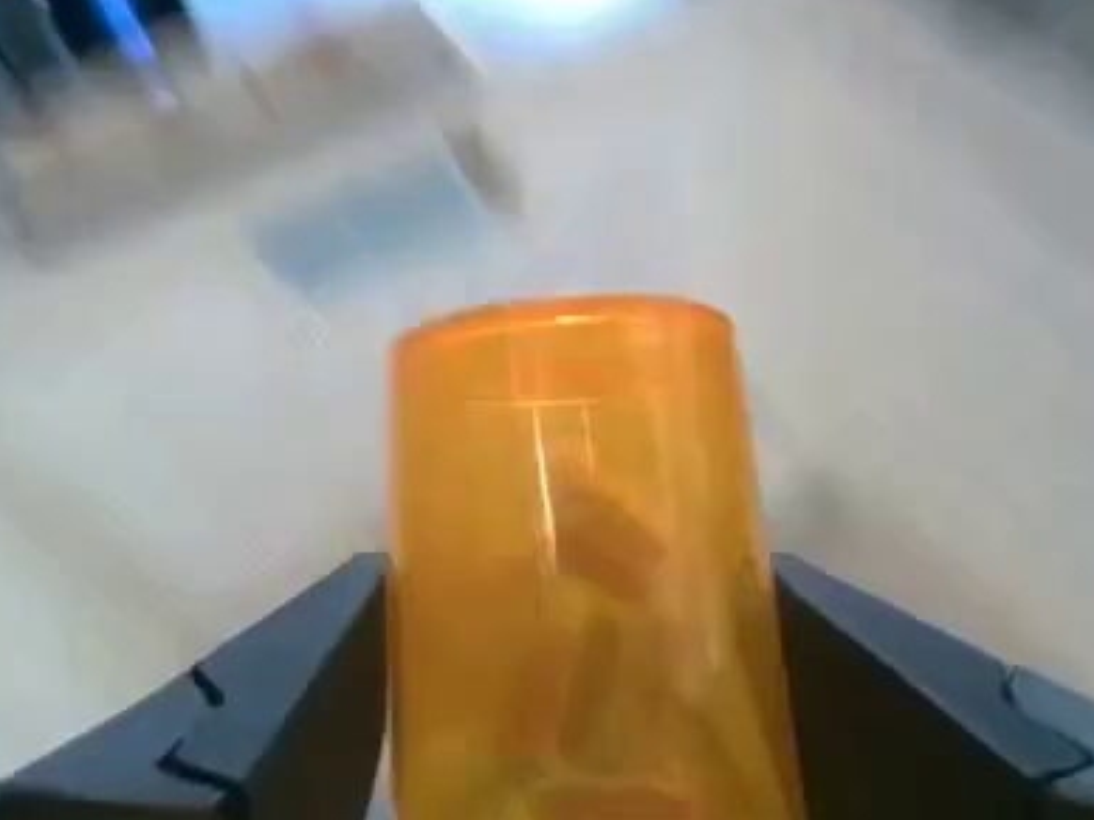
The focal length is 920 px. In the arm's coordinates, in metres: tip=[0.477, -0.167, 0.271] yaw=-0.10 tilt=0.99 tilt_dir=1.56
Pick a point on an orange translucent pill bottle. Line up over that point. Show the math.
Orange translucent pill bottle: at (576, 508)
Spot straight below the gripper: (598, 609)
Error right in the image ≈ 0.000 m
Error up in the image ≈ 0.000 m
Image right, in the arm's axes = (cos(yaw), sin(yaw)) = (cos(-0.10), sin(-0.10)) = (0.995, -0.100)
Image up, in the arm's axes = (-sin(yaw), cos(yaw)) = (0.100, 0.995)
Move = error right · image right + error up · image up = 0.000 · (0.995, -0.100) + 0.000 · (0.100, 0.995) = (0.000, 0.000) m
Target = tip + move = (0.477, -0.167) + (0.000, 0.000) = (0.477, -0.167) m
Distance to move = √(0.000² + 0.000²) = 0.000 m
Lined up already (within 0.02 m)? 0.000 < 0.02, so yes
